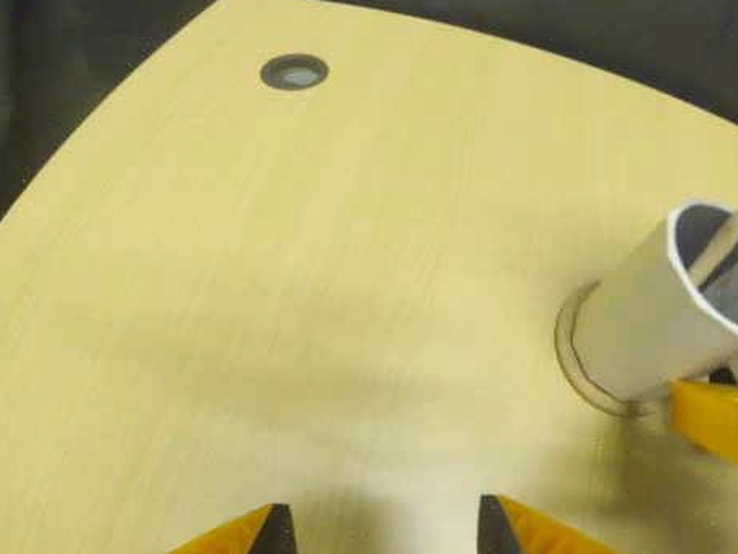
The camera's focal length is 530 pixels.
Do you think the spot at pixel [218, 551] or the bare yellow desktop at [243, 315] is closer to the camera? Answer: The spot at pixel [218, 551].
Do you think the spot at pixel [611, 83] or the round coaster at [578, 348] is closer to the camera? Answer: The round coaster at [578, 348].
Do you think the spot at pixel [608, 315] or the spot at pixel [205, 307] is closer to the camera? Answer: The spot at pixel [608, 315].
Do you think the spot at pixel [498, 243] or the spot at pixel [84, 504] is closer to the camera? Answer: The spot at pixel [84, 504].
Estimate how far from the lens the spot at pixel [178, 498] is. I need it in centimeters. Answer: 23.7 centimeters.
